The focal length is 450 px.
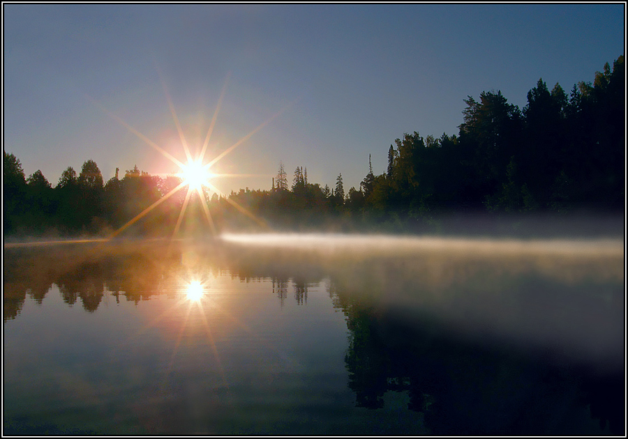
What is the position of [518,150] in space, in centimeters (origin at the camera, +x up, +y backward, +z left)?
(827, -5356, -2456)

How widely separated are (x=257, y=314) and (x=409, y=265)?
16.1 metres

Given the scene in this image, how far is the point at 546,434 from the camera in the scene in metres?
6.21

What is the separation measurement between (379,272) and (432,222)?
1782 inches

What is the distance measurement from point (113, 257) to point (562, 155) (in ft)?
142

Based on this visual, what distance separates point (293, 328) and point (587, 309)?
365 inches

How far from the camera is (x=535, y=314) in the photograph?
12.8 metres

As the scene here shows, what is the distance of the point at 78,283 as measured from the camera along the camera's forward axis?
1989 centimetres

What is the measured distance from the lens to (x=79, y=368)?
27.4ft

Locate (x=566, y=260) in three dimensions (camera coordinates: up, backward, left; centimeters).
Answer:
(-276, -3005, -1703)

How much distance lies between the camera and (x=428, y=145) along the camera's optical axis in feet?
246

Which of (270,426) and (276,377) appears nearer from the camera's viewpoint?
(270,426)

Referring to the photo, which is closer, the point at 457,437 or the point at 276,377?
the point at 457,437

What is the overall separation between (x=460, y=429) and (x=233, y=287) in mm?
12961

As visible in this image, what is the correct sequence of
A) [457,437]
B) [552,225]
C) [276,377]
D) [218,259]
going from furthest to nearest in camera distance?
[552,225]
[218,259]
[276,377]
[457,437]

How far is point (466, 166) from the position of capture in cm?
6675

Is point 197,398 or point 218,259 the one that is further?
point 218,259

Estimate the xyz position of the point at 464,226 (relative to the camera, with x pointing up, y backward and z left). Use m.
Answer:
(-0.89, -60.03, -20.28)

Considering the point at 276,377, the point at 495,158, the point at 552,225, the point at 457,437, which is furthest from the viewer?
the point at 495,158

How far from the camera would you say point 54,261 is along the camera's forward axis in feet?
108

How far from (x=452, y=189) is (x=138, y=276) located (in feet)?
176

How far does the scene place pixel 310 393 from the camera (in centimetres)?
736

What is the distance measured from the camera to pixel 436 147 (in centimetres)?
7188
